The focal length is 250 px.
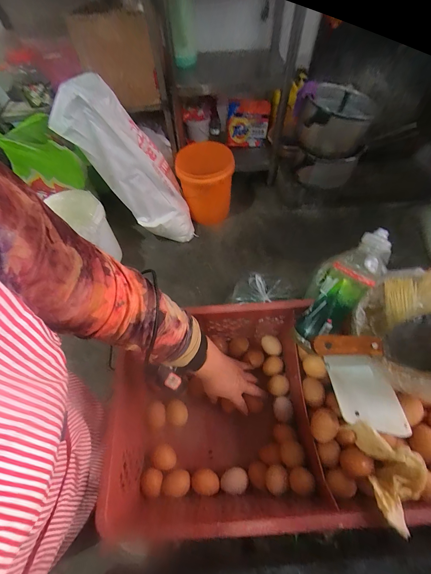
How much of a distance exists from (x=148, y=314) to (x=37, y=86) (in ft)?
4.342

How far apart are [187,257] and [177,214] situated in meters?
0.267

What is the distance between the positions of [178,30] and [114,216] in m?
0.899

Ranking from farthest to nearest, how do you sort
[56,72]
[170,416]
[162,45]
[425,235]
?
[425,235]
[56,72]
[162,45]
[170,416]

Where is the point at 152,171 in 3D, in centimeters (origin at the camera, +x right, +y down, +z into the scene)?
(-29.9, -54.9, 121.4)

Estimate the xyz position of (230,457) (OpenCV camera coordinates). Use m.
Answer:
(0.031, 0.341, 0.509)

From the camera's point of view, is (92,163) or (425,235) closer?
(92,163)

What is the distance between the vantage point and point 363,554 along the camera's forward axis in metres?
0.280

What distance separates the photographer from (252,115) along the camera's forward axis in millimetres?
1613

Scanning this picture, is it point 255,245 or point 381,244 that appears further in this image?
point 255,245

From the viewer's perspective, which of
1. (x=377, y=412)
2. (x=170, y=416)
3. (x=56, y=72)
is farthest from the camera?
(x=56, y=72)

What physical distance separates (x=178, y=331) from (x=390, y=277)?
0.359m

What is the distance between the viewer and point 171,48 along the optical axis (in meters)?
1.037

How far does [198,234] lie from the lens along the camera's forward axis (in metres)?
1.529

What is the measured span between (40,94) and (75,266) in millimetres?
1320

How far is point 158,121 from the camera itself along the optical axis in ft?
4.722

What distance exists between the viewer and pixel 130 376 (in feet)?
1.468

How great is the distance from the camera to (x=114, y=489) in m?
0.380

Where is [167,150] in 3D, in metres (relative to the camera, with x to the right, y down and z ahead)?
(-0.257, -0.724, 1.352)

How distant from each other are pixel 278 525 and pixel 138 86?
1.383m

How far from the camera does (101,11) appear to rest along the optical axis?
871 mm

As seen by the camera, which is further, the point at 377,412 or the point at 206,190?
the point at 206,190

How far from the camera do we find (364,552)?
0.932 feet
